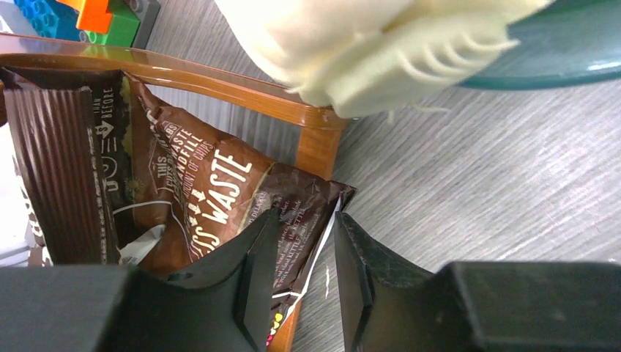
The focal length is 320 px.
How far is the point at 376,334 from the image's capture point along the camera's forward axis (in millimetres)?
61

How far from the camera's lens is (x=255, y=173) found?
15.4 cm

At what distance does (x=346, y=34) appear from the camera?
4.8cm

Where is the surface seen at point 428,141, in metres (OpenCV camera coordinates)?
(0.060, -0.018, 0.162)

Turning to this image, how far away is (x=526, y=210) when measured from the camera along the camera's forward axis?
148 mm

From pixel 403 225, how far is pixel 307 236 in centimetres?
5.6

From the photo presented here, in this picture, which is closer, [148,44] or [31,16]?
[148,44]

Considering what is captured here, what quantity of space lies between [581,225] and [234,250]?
0.492 feet

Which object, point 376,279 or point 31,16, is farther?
point 31,16

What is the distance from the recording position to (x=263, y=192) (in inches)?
6.15

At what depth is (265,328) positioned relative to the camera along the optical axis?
10.6 centimetres

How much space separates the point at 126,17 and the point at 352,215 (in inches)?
8.48

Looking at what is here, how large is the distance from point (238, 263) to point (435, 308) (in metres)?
0.056

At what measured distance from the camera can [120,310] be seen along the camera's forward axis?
3.1 centimetres

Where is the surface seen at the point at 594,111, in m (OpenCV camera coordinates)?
(0.116, -0.026, 0.128)

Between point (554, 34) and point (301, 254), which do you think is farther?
point (301, 254)

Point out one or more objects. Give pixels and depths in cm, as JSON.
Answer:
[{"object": "teal bowl", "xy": [571, 59], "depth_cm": 6.6}, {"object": "dark brown snack packet", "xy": [212, 183], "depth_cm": 15.8}]

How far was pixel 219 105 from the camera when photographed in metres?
0.222
